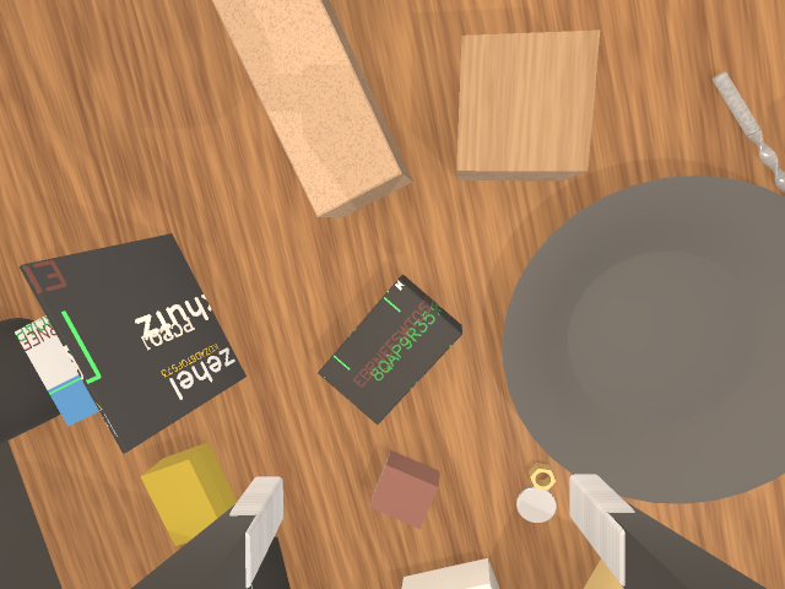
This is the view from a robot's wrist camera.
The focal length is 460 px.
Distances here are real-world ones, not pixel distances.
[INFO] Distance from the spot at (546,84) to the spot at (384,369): 16.1 centimetres
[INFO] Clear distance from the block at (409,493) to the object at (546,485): 5.3 centimetres
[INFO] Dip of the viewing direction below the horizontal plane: 77°
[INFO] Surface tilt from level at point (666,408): 0°
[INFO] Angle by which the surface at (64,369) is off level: 0°
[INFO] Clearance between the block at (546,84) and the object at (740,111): 6.8 centimetres
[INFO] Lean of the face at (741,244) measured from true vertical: 62°
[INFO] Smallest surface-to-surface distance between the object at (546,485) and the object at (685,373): 1.9 centimetres
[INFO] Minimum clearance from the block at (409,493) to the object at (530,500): 4.9 centimetres
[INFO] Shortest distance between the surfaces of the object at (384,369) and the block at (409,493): 2.6 centimetres
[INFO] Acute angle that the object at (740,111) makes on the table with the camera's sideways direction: 56°
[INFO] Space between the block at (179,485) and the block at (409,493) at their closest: 9.5 centimetres
